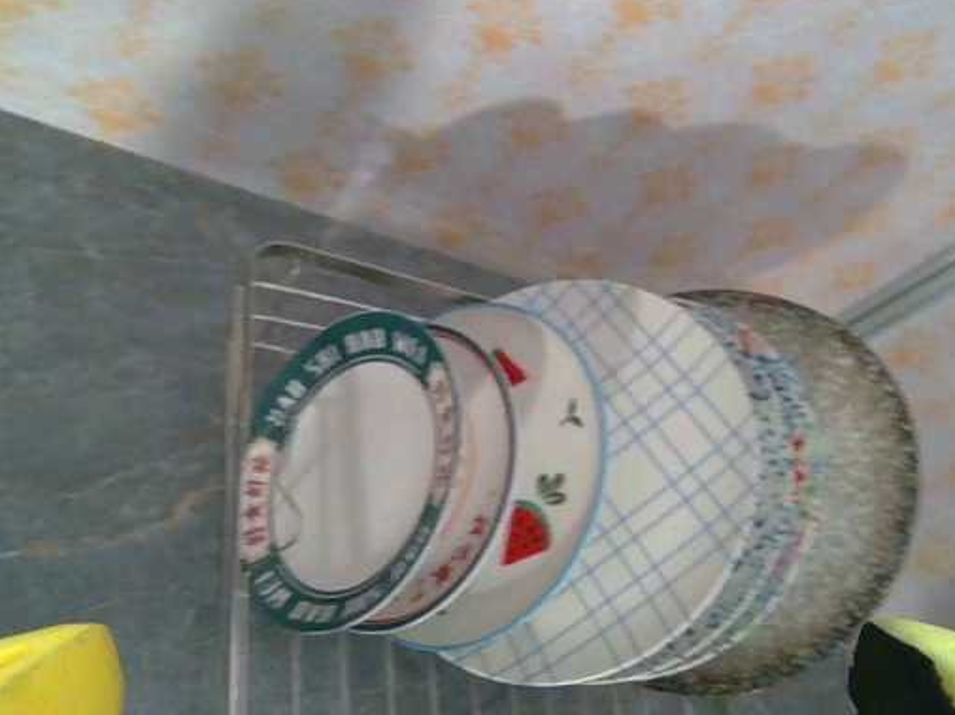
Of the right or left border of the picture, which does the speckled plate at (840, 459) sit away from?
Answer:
Left
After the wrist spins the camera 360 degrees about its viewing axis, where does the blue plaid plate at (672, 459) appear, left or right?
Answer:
Right
